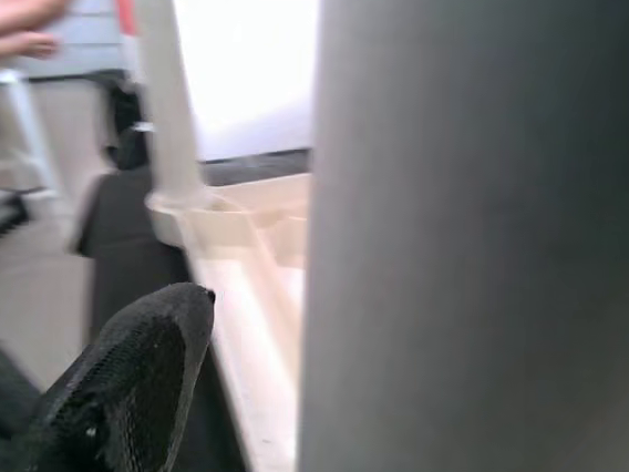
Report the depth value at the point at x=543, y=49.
86 mm
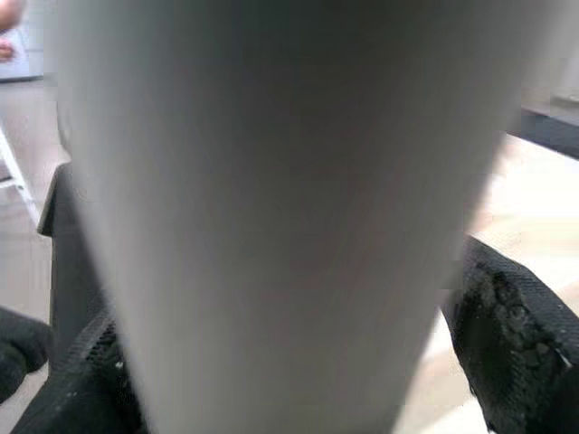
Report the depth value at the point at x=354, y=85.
40 mm
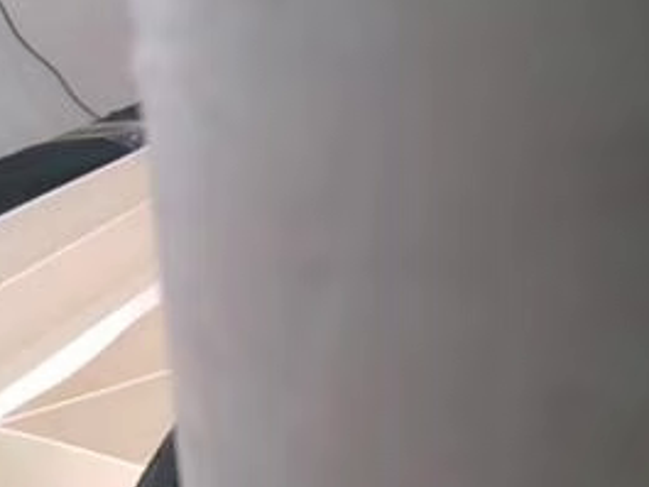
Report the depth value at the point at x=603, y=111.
42 mm
